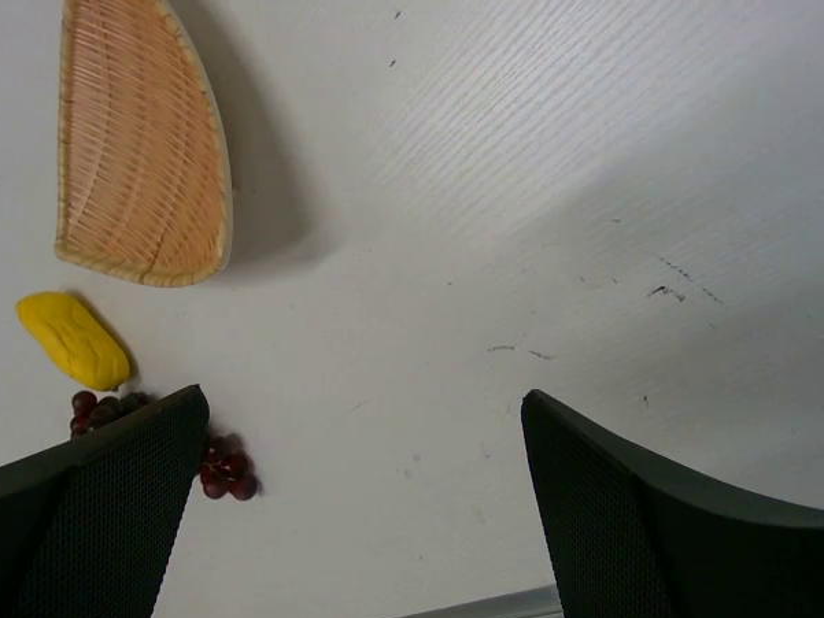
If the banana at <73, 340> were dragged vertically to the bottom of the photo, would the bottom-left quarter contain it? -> yes
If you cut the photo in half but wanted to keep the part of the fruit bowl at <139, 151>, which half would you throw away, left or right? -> right
